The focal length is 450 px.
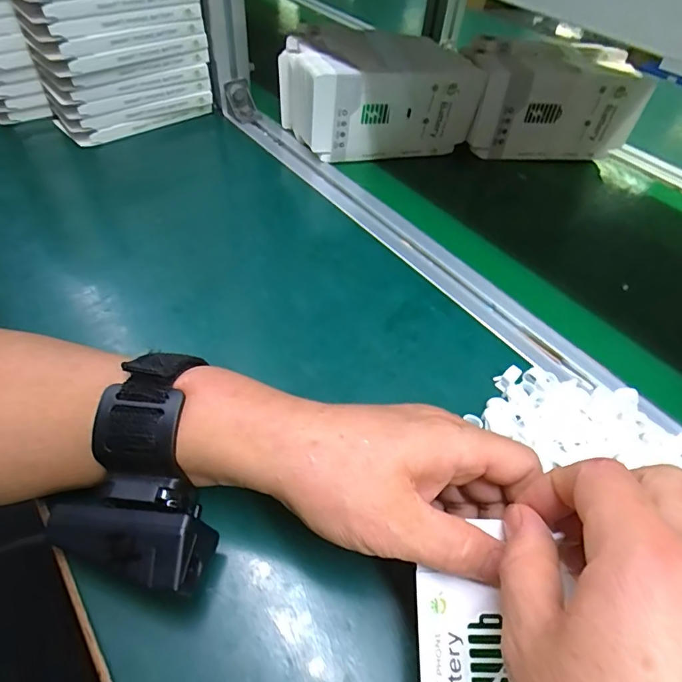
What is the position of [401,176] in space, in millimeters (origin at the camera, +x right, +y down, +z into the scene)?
(68, -185, 510)

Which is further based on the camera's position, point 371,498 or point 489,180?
point 489,180

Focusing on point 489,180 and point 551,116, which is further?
point 489,180

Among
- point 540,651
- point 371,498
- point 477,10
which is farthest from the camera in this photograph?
point 477,10

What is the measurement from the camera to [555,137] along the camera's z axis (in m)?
0.494

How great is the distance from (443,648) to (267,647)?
0.080 metres

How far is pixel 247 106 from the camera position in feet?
1.747

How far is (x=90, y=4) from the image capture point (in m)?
0.401

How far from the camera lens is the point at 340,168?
0.480 m

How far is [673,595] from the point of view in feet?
0.393

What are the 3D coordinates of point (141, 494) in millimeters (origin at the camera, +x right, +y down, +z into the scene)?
(-89, 68, 202)

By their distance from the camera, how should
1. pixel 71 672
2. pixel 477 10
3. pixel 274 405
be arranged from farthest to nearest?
pixel 477 10
pixel 71 672
pixel 274 405

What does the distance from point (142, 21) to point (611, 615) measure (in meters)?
0.568

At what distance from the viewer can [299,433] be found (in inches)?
7.29

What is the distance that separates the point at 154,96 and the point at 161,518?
0.455m

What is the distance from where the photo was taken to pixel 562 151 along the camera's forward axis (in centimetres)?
50.6

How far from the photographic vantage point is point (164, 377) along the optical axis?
20.0 centimetres

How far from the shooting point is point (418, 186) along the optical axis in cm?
52.4

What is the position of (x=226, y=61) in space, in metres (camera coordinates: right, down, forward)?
(-0.128, -0.312, 0.506)

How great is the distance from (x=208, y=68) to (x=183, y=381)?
449 millimetres

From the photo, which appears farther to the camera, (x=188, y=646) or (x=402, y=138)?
(x=402, y=138)

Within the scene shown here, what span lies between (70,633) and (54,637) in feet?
0.059

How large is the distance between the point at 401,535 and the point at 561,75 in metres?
0.484
